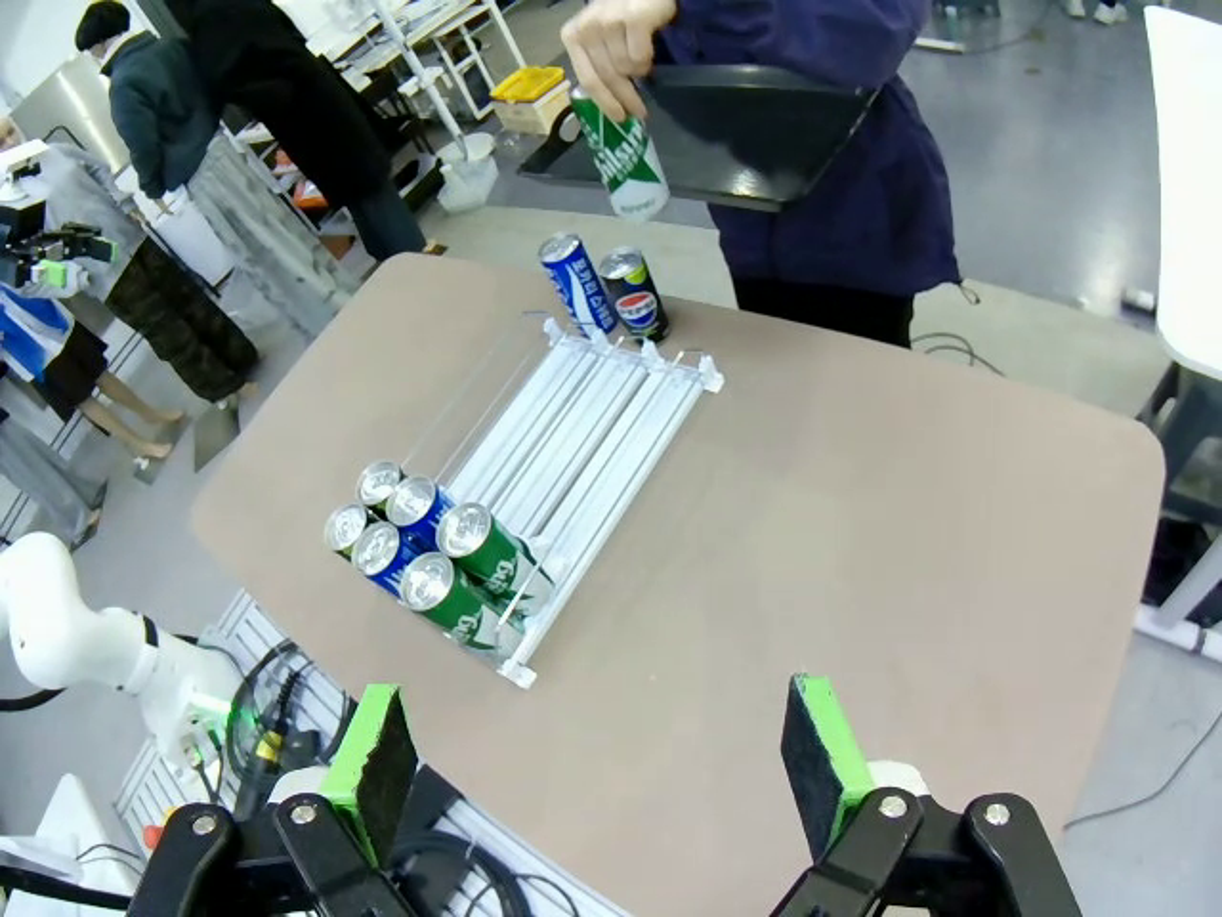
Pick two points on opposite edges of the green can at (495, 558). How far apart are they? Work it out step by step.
Physical size ≈ 4.9 cm
Opposite edges: (476, 580), (515, 537)
Apparent size = √((515 − 476)² + (580 − 537)²) = 58 px
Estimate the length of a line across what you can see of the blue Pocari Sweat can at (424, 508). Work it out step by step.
Physical size ≈ 4.9 cm
Opposite edges: (405, 532), (440, 489)
Apparent size = √((440 − 405)² + (532 − 489)²) = 55 px
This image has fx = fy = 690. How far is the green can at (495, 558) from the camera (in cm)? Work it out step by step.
Distance = focal length × physical size ÷ apparent size = 690 × 4.9 ÷ 58 = 58.3 cm
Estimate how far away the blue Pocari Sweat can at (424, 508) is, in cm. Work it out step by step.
Distance = focal length × physical size ÷ apparent size = 690 × 4.9 ÷ 55 = 61.5 cm
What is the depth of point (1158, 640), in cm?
115.1
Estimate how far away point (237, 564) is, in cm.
86.7
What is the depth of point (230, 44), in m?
1.665
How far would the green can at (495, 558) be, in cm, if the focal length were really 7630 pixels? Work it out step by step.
Distance = focal length × physical size ÷ apparent size = 7630 × 4.9 ÷ 58 = 644.6 cm
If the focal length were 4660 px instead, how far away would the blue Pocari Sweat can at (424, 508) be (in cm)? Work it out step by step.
Distance = focal length × physical size ÷ apparent size = 4660 × 4.9 ÷ 55 = 415.2 cm
